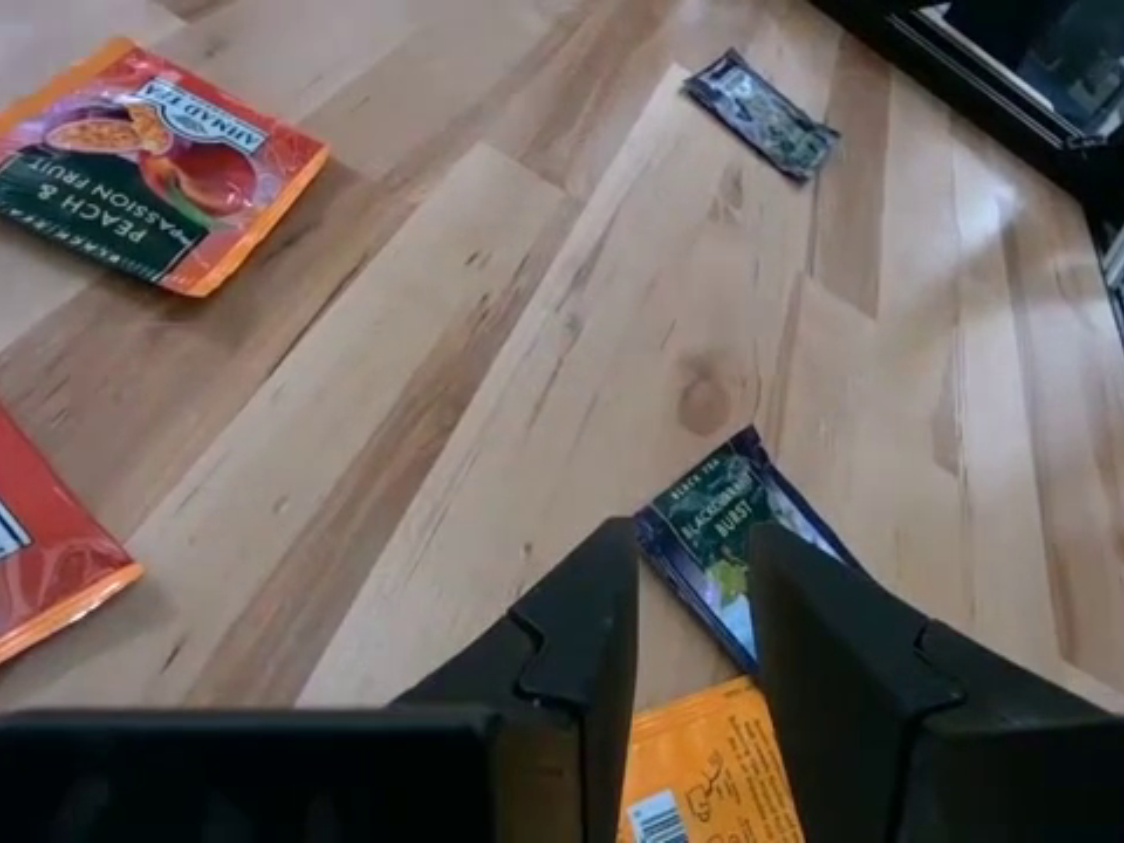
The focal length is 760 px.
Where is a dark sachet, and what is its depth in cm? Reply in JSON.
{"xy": [797, 141], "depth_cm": 38.6}
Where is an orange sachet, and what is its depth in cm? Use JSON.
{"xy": [5, 563], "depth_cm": 13.4}
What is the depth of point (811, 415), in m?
0.275
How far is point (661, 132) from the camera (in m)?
0.333
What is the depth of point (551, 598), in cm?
7.7
